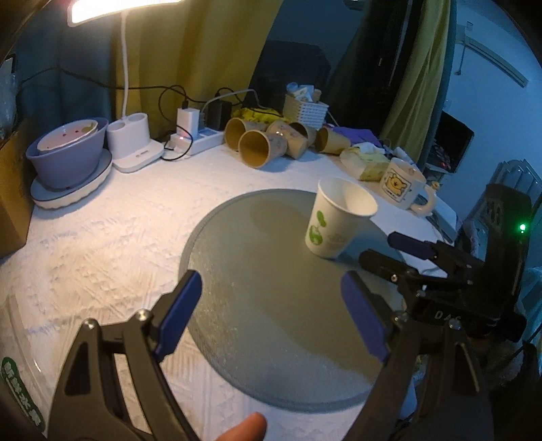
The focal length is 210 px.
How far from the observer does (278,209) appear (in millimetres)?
301

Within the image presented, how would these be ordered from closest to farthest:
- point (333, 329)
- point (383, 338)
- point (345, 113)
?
point (383, 338), point (333, 329), point (345, 113)

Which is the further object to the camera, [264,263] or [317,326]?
[264,263]

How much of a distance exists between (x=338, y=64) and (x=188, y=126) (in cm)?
99.6

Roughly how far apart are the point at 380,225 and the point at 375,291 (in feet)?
0.51

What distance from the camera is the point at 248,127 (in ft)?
1.27

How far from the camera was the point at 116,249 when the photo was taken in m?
0.19

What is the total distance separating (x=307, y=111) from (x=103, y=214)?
51.3cm

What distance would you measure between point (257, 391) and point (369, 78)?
4.185ft

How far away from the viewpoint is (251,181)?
1.144ft

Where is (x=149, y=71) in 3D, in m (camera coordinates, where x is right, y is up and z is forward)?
(-0.225, 0.279, 0.266)

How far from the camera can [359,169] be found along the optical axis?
0.44 m

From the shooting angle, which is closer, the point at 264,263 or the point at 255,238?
the point at 264,263

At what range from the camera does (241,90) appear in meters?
0.43

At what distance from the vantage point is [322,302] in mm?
202

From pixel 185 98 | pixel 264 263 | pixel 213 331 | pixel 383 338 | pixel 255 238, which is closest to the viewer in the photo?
pixel 383 338

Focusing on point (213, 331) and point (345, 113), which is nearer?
point (213, 331)

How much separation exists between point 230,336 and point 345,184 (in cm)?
21.1

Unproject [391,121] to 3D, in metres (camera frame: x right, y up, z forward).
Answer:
(0.669, 0.541, 0.913)

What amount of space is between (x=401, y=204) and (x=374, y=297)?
0.39 metres

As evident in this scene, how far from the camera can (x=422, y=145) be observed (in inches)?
35.78

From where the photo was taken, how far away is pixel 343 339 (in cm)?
17.2

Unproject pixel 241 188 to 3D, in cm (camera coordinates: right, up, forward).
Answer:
(-4.5, 5.1, 32.7)
